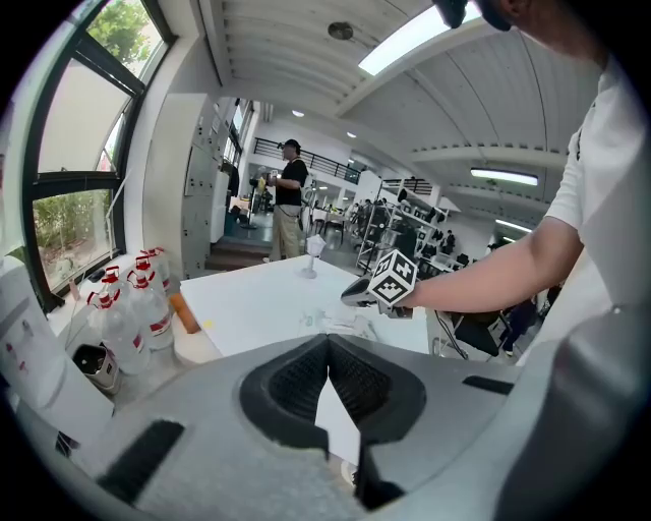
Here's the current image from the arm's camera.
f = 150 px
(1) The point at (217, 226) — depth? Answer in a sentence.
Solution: That's 6.4 ft.
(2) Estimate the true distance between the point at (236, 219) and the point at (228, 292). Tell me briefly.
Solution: Somewhere around 13.0 ft.
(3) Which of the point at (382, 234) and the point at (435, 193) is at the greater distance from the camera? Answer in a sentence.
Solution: The point at (435, 193) is further away.
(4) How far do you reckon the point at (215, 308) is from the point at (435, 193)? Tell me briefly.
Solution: 16.8 ft
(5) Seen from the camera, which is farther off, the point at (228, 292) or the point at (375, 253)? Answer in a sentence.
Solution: The point at (375, 253), it's more distant.
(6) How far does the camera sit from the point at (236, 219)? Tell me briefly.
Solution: Depth: 12.0 ft.
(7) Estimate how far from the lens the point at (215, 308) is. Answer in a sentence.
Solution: It's 1.1 ft away.
